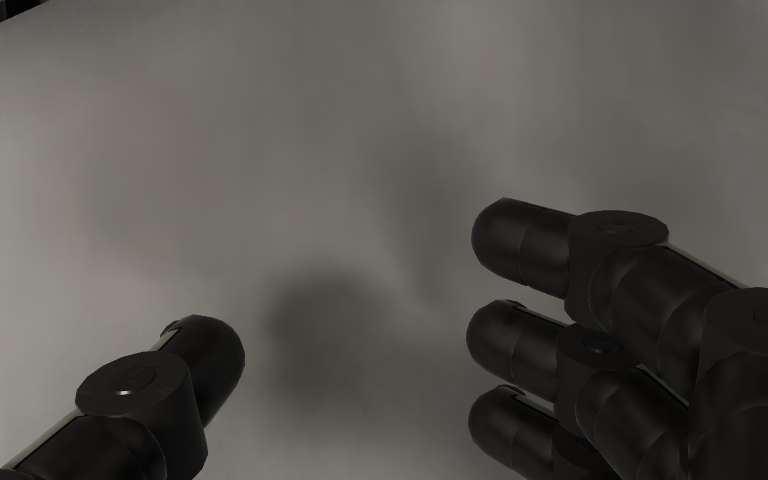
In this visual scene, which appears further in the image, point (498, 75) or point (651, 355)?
point (498, 75)

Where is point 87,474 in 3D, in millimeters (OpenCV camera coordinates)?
(-45, 35, 92)

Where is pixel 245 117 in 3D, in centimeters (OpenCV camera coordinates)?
(-4.5, -3.9, 19.7)

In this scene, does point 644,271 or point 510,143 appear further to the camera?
point 510,143

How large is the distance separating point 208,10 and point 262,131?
53 millimetres

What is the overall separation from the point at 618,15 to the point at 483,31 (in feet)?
0.227

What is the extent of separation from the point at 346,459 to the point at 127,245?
0.083 metres

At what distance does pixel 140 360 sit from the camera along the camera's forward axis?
0.116 meters

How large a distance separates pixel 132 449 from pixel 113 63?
0.138 m

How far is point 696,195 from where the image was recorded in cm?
22.9

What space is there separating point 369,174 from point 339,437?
0.272 ft

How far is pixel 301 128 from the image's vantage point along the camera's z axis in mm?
200

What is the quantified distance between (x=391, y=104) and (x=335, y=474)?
12.3 cm

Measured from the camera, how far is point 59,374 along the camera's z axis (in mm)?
151

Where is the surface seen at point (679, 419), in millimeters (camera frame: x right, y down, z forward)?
(44, 27, 92)

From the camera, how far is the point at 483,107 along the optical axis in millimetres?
223

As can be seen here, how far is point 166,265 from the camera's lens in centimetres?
16.9

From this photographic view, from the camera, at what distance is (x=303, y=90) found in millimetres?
207

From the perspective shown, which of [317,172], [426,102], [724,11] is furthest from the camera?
[724,11]

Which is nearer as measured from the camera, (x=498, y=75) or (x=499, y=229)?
(x=499, y=229)

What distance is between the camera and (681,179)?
0.758 ft

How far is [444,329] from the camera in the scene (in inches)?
7.11

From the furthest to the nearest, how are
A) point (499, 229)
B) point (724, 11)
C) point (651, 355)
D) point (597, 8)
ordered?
1. point (724, 11)
2. point (597, 8)
3. point (499, 229)
4. point (651, 355)
